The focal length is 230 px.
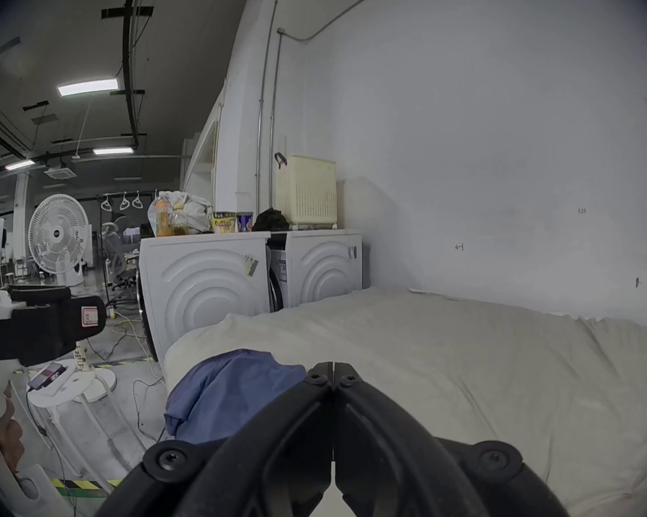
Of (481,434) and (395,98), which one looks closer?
(481,434)

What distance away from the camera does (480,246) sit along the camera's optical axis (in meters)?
0.989

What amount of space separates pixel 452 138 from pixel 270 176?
148.6 centimetres

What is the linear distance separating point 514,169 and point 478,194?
0.231 meters

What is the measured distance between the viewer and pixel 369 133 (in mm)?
1481

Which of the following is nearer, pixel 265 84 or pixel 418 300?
pixel 418 300

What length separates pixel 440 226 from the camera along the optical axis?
1.164 metres

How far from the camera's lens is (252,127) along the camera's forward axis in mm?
1796

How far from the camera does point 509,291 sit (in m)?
0.868

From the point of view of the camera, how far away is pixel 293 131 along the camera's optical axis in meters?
2.039

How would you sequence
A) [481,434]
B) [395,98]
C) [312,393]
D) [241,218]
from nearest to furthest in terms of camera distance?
[312,393] → [481,434] → [241,218] → [395,98]

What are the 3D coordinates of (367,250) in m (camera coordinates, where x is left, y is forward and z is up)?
(-0.304, 1.607, 0.053)

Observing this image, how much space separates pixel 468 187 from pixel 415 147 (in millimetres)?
420

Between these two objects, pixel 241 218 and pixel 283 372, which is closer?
pixel 283 372

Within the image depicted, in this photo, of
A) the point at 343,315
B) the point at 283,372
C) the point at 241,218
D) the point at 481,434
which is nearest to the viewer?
the point at 481,434

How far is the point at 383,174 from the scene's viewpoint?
4.702 ft

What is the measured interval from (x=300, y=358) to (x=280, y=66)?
8.582ft

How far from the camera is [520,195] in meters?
0.797

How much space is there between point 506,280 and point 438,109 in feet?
3.289

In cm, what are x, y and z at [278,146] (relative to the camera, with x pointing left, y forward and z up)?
(42.1, 196.6, 102.9)

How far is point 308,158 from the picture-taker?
1436 mm

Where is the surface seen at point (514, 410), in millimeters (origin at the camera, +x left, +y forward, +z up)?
(-348, 267, -278)

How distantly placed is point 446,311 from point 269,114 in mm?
2113
